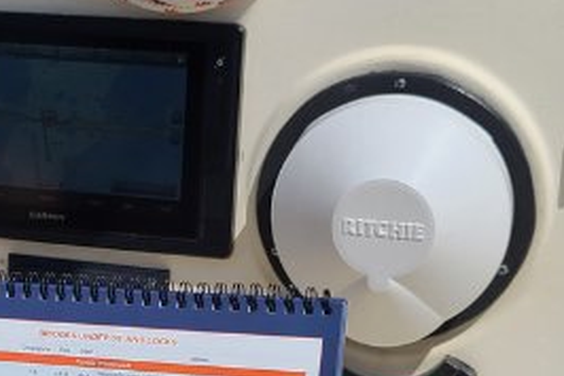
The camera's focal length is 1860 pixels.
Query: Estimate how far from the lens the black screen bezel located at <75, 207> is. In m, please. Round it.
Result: 1.18 m from the camera.
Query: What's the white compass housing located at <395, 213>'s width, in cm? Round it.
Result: My estimate is 14 cm.
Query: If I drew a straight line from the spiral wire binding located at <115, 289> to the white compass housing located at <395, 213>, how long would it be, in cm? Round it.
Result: approx 19 cm
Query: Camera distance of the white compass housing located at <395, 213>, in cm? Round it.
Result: The depth is 105 cm.
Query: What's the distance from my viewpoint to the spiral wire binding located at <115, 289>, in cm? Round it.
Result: Estimated at 96 cm.
